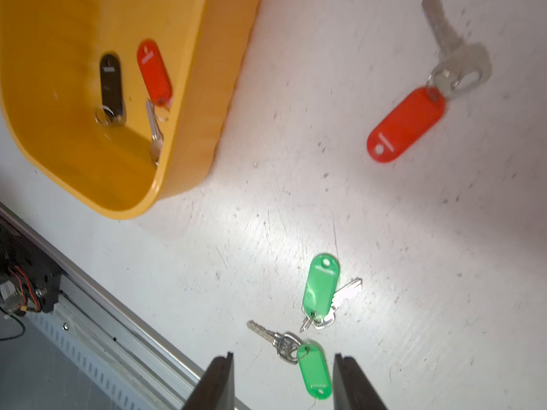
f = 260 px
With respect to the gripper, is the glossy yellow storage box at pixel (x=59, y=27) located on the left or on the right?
left
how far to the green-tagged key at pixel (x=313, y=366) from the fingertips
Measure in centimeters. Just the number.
13.8
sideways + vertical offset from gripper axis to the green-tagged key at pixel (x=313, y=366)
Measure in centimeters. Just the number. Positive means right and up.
[1.9, -10.9]
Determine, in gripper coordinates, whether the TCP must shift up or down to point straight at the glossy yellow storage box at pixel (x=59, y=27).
up
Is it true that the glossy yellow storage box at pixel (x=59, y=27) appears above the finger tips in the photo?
yes
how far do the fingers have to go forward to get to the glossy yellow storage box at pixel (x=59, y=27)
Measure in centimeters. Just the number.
18.7
